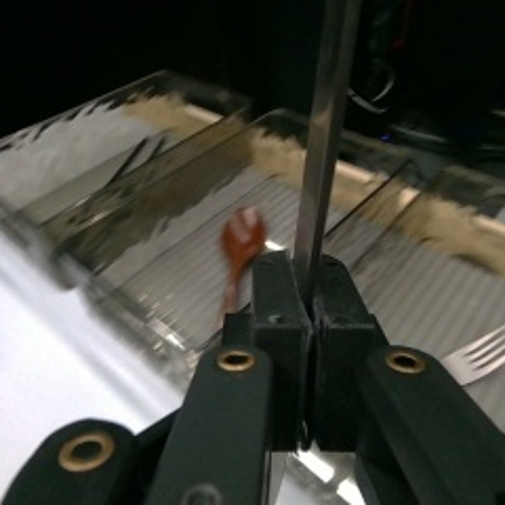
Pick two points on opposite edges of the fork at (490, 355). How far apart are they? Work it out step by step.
Physical span ≈ 2.4 cm
Endpoints: (481, 337), (497, 366)
Span in pixels = √((497 - 481)² + (366 - 337)²) = 33 px
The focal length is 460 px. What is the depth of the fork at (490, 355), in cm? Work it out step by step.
Depth = focal length × physical span / span in pixels = 460 × 2.4 / 33 = 33.5 cm
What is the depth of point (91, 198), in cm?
37.4
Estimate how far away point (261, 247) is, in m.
0.412
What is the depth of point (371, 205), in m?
0.357
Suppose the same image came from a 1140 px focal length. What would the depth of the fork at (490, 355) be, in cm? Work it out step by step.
Depth = focal length × physical span / span in pixels = 1140 × 2.4 / 33 = 82.9 cm
